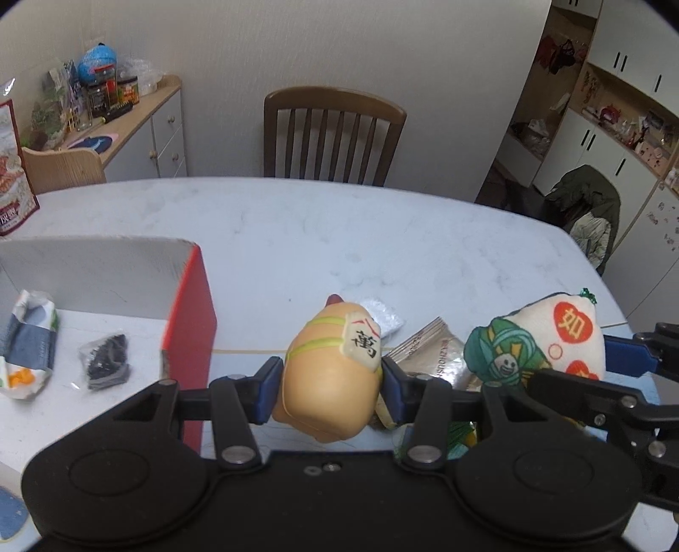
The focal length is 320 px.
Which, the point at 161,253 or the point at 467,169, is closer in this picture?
the point at 161,253

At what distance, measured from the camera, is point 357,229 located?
0.431 metres

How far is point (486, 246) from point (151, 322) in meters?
0.471

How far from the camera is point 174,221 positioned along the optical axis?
0.402 meters

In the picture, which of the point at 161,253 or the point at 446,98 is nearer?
the point at 161,253

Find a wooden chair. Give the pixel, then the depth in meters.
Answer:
(335, 99), 0.799 meters

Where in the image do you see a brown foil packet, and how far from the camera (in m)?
(433, 357), 0.284 m

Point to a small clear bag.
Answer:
(382, 316)

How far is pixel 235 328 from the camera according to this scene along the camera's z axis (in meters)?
0.306

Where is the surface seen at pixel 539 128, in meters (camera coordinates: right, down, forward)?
(1.589, -1.270, 1.876)

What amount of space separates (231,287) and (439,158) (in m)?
0.990

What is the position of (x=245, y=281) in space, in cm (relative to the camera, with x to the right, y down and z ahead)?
(-10.4, -0.9, 34.7)

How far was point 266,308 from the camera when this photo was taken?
32.6 centimetres

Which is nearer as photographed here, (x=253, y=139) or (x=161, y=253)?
(x=161, y=253)

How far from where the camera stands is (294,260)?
37.6 centimetres

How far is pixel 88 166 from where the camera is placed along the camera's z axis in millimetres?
409

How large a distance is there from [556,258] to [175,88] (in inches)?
43.14

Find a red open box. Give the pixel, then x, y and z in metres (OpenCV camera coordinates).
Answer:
[191, 323], at (-0.107, 0.025, 0.213)

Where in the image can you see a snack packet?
[30,344]

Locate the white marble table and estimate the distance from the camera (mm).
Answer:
(340, 238), 413 mm

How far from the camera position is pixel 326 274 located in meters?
0.367

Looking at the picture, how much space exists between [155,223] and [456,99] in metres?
0.985

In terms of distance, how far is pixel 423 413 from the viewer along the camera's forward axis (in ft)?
0.254
